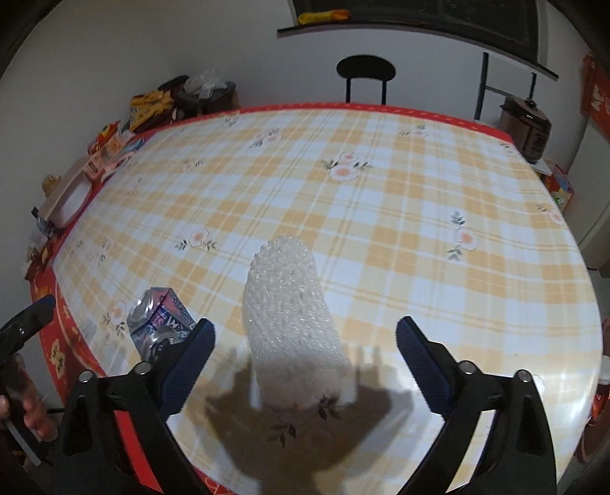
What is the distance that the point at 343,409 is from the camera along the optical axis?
151 millimetres

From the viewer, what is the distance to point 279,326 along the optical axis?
14.5 cm

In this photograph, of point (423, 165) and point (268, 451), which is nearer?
point (268, 451)

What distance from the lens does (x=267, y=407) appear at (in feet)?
0.527

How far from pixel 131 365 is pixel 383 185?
0.379 m

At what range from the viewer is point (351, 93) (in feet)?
3.370

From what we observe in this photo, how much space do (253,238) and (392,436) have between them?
240mm

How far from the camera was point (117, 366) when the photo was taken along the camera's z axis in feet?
0.649

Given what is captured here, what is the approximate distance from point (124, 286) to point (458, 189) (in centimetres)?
47.6

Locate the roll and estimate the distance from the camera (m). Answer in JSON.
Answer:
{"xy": [292, 320], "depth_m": 0.145}

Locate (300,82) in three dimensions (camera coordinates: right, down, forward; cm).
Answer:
(-1.9, -92.9, 103.2)

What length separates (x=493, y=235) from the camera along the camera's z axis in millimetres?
200

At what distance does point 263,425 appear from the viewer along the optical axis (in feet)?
0.500

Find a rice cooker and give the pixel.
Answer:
(526, 126)

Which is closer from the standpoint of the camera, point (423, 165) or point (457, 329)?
point (457, 329)

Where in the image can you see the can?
(160,324)

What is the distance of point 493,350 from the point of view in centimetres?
14.1

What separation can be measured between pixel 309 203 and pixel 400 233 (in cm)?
11.1

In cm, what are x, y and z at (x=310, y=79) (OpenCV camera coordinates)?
(3.6, -93.1, 100.3)

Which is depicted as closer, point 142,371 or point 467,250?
point 142,371
